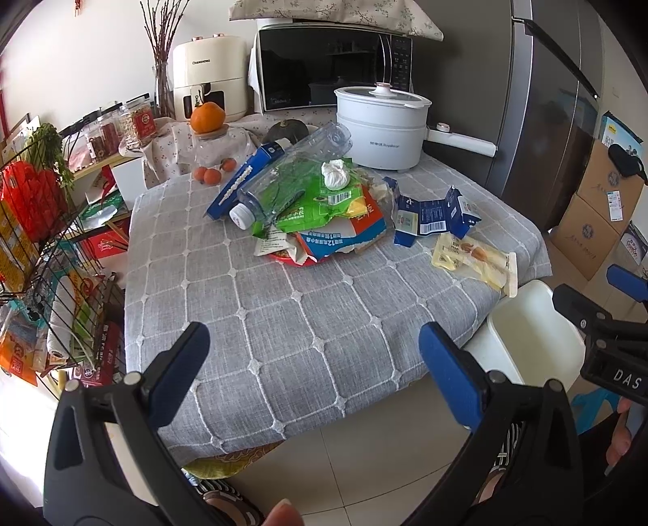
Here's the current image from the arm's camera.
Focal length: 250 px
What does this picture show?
A cloth-covered table in a home holds a pile of empty packaging and a white pot, with black gripper arms in the foreground.
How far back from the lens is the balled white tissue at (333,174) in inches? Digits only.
13.0
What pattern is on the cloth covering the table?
A grid of pale lines
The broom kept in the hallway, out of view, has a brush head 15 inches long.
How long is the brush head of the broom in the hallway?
15 inches
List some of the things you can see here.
Microwave, white pot, air fryer, plastic bottle, wrappers, fridge, cardboard boxes
